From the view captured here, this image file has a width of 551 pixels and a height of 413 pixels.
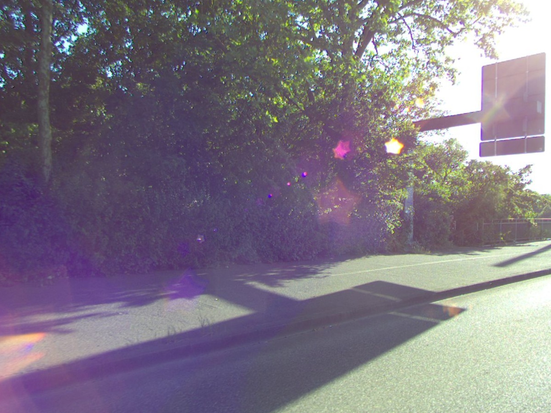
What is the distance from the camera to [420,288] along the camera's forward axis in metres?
8.80

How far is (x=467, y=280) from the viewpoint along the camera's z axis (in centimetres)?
1008

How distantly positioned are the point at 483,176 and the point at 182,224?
19.0 metres

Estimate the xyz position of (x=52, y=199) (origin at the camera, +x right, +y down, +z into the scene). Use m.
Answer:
(-3.95, -0.12, 7.75)

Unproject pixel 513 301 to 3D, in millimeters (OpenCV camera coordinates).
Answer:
(4155, 1623, 8497)

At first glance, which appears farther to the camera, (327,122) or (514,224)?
(514,224)

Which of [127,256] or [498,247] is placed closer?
[127,256]

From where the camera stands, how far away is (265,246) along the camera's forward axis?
11614 millimetres

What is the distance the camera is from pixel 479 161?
24605mm

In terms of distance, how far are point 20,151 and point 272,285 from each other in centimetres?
543

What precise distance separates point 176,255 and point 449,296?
547 cm

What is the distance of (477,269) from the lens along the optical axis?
38.6ft

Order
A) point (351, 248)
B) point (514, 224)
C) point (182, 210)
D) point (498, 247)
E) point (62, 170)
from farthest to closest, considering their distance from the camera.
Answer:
point (514, 224)
point (498, 247)
point (351, 248)
point (182, 210)
point (62, 170)

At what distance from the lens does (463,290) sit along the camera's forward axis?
9468mm

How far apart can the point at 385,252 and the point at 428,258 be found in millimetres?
1281

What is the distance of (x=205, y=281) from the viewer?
8247 mm

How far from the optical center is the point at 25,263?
7.71m

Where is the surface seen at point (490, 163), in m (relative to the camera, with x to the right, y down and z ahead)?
(10.38, -1.98, 23.50)

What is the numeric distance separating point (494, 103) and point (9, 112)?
48.7 feet

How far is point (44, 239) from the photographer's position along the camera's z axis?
7.89 meters

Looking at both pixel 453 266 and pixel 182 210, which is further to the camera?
pixel 453 266

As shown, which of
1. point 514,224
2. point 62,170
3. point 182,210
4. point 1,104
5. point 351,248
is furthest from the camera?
point 514,224

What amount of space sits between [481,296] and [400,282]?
4.65 feet
